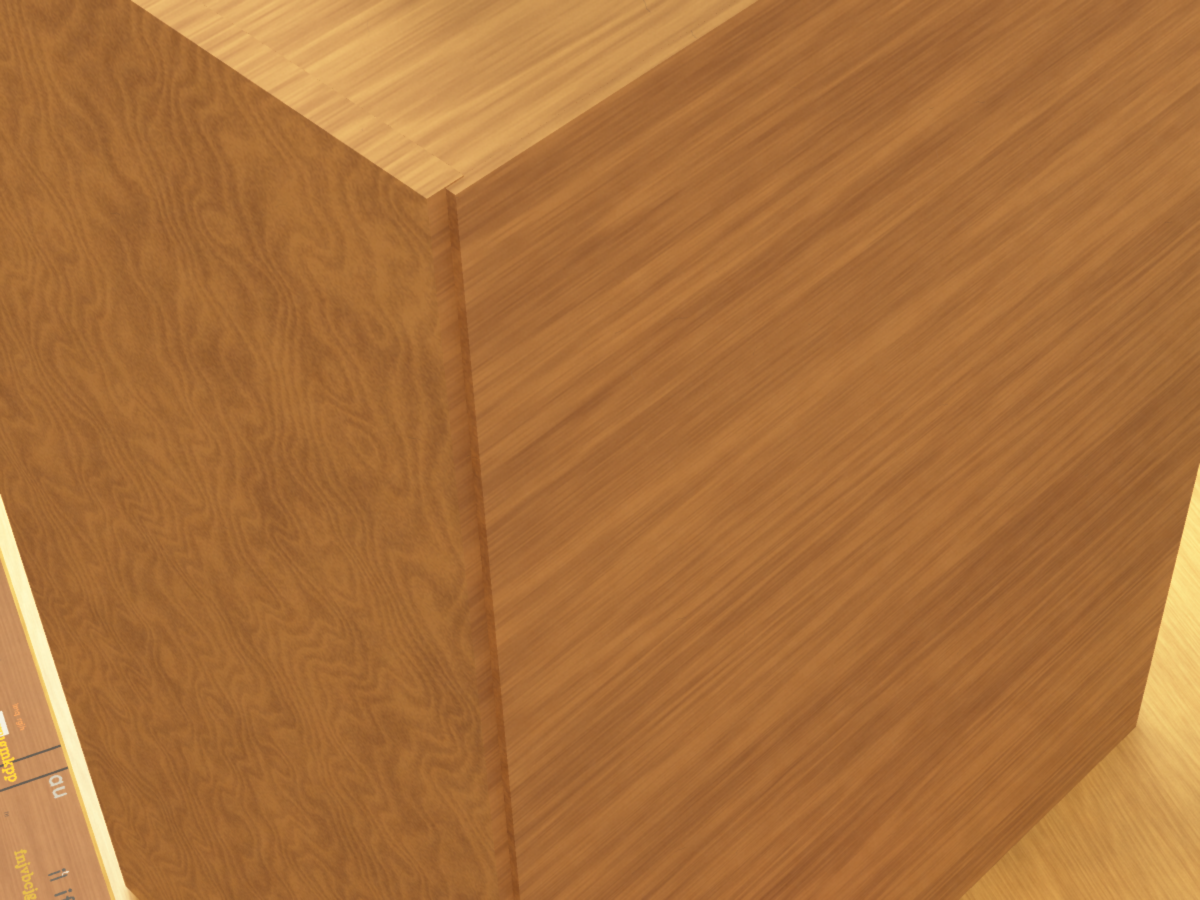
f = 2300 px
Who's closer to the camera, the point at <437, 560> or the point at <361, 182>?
Going with the point at <361, 182>.

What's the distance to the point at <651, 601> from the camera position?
Maybe 72.8 centimetres.

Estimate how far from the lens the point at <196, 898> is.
It's 105.8 centimetres away.

